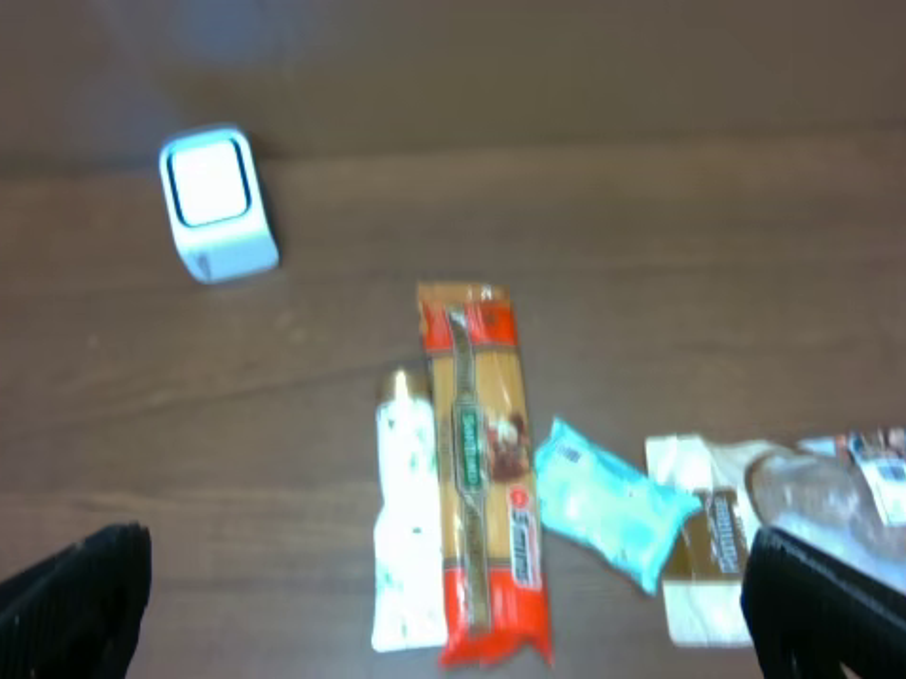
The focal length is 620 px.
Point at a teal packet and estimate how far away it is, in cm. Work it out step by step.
Pixel: (615, 511)
Endpoints: (535, 467), (672, 544)
Apparent span = sqrt((672 - 535)^2 + (544 - 467)^2) = 157 px
True span: about 11.8 cm
Distance from the camera = focal length * true span / apparent span = 620 * 11.8 / 157 = 46.6 cm
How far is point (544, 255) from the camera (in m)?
0.622
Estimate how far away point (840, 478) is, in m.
0.477
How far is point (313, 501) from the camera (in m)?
0.526
